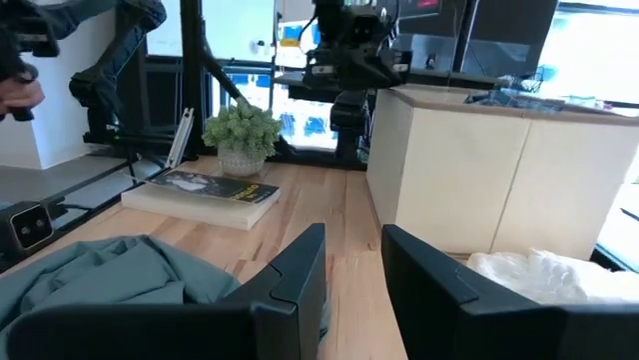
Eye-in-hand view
> The gripper must shift which way to line up with the small white cloth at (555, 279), left or right? Format: JSON
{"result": "right"}
> From the camera's perspective on the wrist, up or down to point at the small white cloth? Format: JSON
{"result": "down"}
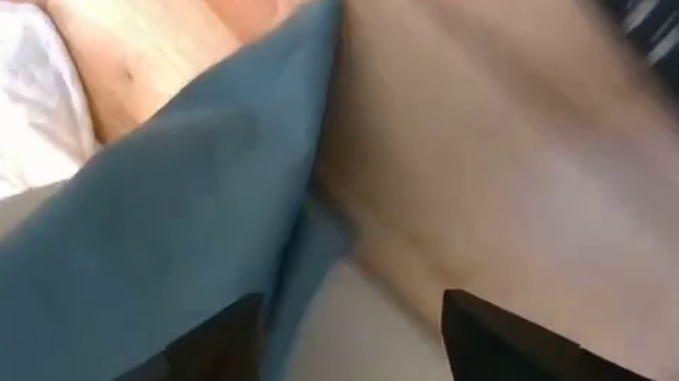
> The gripper must shift which way to line up with the white garment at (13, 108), left or right? Format: JSON
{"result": "left"}
> From the camera's perspective on the wrist, up or down to point at the white garment? Format: JSON
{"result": "up"}
